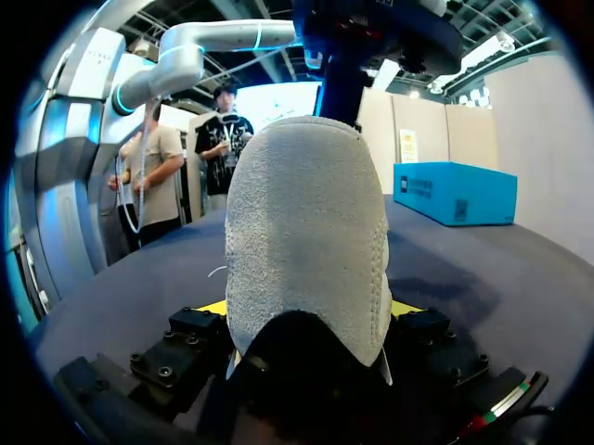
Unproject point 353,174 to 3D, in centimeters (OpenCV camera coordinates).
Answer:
(1.7, -2.1, 7.4)

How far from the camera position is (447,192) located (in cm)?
34.0

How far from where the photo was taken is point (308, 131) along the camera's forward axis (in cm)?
7.4

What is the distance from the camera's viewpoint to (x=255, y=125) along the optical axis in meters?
1.660

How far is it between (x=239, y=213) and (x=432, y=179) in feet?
1.546

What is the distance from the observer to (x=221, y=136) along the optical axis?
1.263 m

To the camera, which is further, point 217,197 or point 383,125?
point 383,125

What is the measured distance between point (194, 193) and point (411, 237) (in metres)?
2.648

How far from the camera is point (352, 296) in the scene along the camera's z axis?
0.221 feet

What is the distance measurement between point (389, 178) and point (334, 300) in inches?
87.42

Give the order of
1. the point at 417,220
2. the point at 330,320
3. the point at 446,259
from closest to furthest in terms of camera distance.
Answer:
the point at 330,320 → the point at 446,259 → the point at 417,220

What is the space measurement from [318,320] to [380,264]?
0.107 ft

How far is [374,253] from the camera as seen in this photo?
0.236 ft

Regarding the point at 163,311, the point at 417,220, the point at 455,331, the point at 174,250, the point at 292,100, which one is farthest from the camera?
the point at 292,100

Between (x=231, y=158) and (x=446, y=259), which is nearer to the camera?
(x=446, y=259)

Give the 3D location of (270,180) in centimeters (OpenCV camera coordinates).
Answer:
(-1.5, -1.8, 7.2)

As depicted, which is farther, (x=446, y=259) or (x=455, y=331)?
(x=446, y=259)

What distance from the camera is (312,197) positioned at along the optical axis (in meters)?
0.071

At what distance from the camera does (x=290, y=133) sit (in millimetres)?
73

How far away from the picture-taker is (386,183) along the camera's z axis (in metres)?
2.019

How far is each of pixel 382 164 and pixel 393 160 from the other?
0.161m

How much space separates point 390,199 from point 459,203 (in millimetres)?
384

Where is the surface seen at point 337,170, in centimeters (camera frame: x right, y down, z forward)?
(1.1, -2.2, 7.3)
